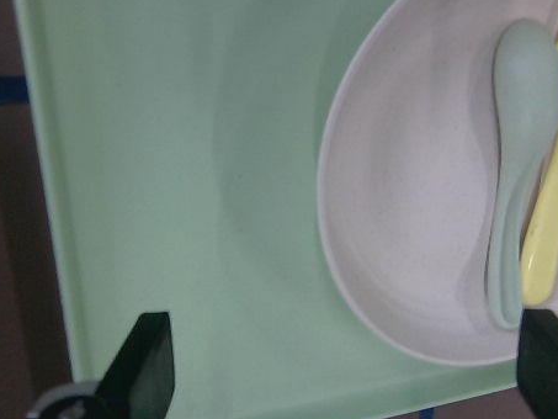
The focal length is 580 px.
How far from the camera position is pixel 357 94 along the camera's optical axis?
0.821 feet

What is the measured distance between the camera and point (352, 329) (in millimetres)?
294

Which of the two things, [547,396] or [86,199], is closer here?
[547,396]

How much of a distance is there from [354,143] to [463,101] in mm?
59

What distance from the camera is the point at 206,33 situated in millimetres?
224

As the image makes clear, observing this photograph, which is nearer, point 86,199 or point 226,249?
point 86,199

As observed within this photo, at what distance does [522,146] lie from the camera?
0.909 feet

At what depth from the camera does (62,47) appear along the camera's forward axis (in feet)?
0.69

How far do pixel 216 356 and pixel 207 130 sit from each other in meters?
0.11

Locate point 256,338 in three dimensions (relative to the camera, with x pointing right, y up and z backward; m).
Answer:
(-0.010, -0.061, -0.278)

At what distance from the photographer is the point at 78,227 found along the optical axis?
0.23 meters

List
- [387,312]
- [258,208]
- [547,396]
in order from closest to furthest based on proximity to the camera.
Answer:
[547,396], [258,208], [387,312]

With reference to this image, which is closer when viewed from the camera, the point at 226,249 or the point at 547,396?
the point at 547,396

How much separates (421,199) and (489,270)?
6.2 cm

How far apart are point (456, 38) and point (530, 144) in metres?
0.07

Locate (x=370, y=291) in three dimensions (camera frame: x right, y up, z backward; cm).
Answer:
(4.6, -4.1, -28.8)

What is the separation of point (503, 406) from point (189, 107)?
264mm

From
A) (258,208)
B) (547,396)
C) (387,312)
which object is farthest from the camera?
(387,312)

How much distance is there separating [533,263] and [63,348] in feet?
0.75

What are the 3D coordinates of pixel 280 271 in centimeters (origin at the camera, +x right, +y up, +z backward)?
(0.1, -2.9, -27.0)

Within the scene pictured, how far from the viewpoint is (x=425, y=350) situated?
302 mm

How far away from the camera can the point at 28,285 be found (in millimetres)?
236

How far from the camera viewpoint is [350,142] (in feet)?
0.85
